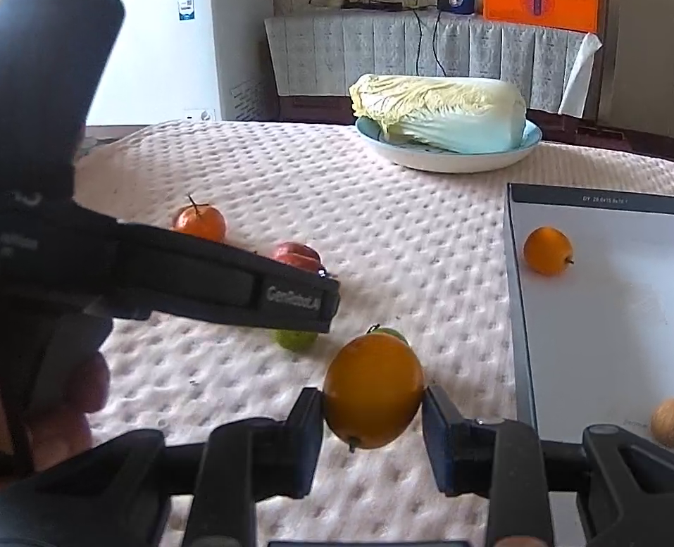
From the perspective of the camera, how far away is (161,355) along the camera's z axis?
11.64 inches

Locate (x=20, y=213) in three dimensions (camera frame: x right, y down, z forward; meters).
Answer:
(-0.066, -0.012, 0.095)

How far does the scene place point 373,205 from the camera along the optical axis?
455mm

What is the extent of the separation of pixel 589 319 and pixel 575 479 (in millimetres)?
243

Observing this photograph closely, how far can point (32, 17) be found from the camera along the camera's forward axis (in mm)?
87

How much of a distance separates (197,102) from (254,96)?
0.935 ft

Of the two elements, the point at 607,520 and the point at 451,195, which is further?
the point at 451,195

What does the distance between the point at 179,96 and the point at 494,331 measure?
1.880 m

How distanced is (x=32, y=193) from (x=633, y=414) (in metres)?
0.266

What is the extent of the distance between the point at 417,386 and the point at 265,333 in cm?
19.1

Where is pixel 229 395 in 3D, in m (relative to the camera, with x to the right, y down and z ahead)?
(-0.057, 0.064, 0.266)

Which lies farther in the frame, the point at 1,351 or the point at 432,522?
the point at 432,522

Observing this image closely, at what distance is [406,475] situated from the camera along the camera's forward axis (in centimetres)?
21.6

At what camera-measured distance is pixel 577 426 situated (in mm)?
227

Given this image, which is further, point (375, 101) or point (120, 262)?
point (375, 101)

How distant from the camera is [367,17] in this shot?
1722mm

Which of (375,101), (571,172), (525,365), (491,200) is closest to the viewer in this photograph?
(525,365)

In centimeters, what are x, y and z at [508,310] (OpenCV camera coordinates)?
(10.7, 2.3, 31.5)

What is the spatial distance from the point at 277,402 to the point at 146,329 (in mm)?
110

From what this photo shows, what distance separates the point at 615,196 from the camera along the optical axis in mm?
364

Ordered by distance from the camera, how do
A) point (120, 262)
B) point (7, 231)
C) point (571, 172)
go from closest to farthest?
point (7, 231), point (120, 262), point (571, 172)

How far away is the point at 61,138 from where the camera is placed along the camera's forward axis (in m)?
0.102

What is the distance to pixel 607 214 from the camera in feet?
1.214
